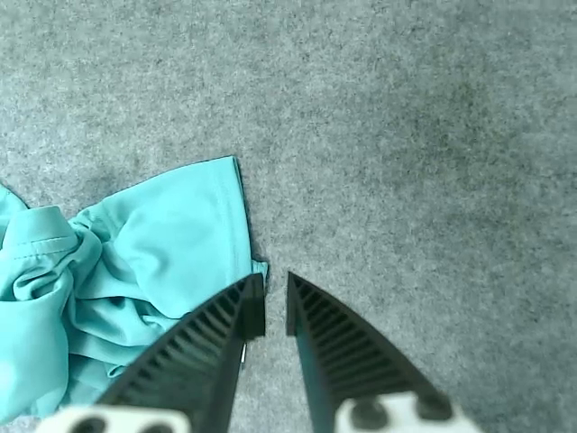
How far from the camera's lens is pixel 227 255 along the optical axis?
0.267 metres

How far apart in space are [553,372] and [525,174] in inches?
4.86

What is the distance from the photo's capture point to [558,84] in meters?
0.250

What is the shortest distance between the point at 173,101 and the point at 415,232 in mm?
187

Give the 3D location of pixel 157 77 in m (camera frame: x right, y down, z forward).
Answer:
(-0.091, -0.098, 0.287)

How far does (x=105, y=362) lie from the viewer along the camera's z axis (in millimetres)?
268

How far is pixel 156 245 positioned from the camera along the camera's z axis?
0.885 ft

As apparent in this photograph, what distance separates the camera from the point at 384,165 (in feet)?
0.869

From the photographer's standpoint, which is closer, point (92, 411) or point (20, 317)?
point (92, 411)

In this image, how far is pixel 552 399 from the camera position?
25.2cm

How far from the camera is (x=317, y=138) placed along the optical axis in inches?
10.66

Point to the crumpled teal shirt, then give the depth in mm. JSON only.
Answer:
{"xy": [163, 244], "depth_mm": 270}

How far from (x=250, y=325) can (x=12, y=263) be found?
17.5 cm

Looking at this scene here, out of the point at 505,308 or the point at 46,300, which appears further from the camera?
the point at 505,308

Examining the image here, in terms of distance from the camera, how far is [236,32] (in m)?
0.277

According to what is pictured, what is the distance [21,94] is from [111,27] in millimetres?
85

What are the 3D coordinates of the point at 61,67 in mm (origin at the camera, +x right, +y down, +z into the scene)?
(-164, -109, 297)

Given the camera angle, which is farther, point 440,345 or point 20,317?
point 440,345
